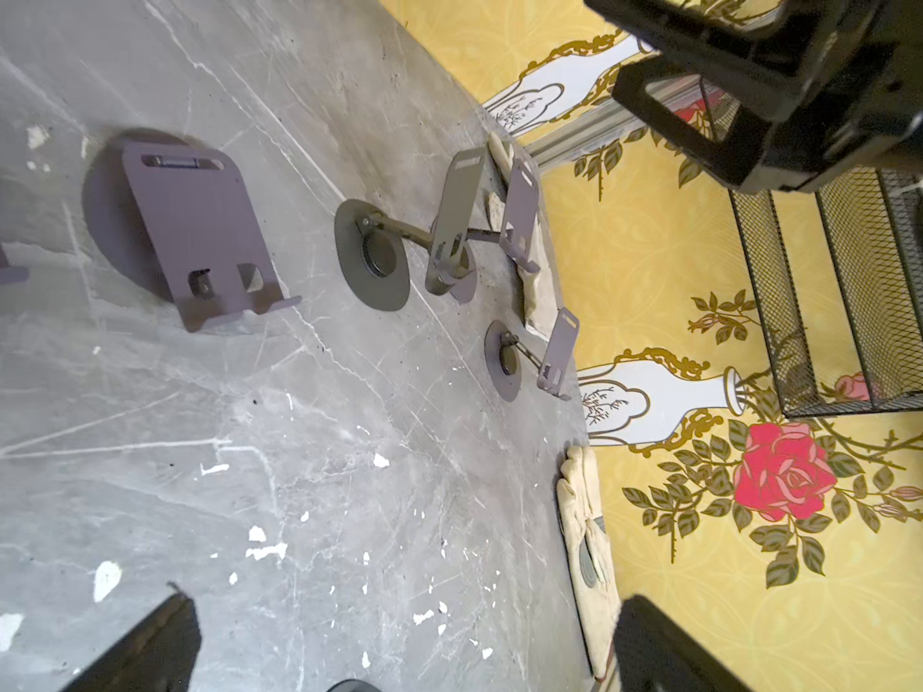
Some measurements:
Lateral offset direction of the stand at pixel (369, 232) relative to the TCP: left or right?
left
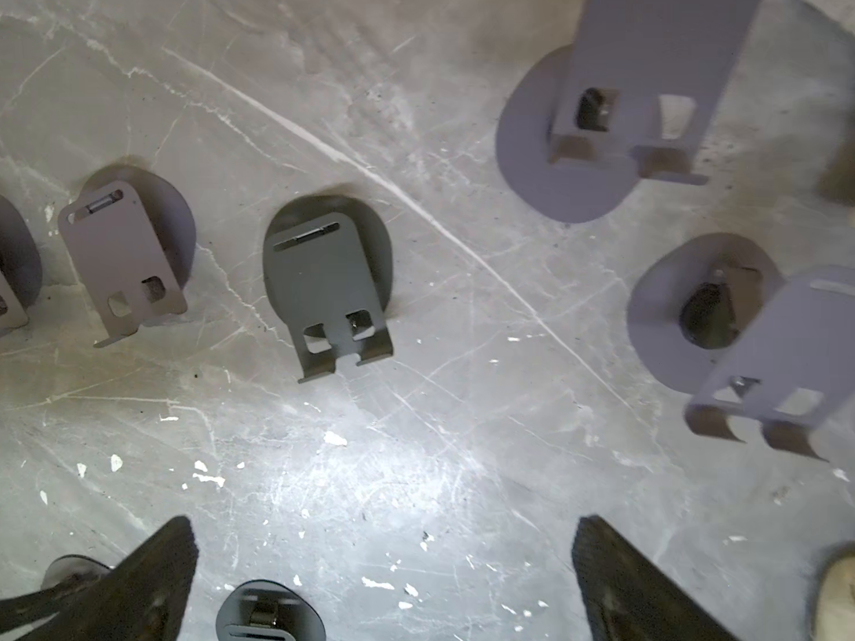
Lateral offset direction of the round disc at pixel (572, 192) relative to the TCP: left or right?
right
